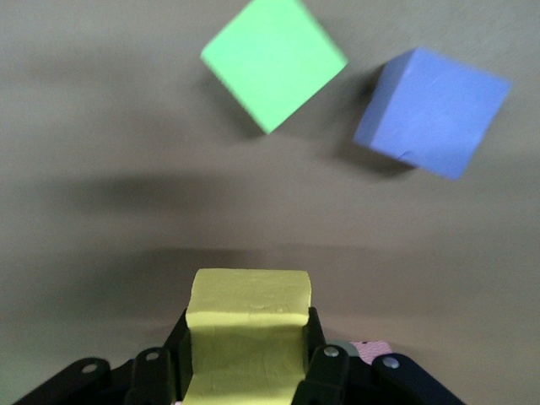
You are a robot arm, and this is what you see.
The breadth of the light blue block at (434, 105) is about 7.2 centimetres.
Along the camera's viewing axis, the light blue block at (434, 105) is 18.4 centimetres out.
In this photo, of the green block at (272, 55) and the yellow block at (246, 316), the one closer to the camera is the yellow block.
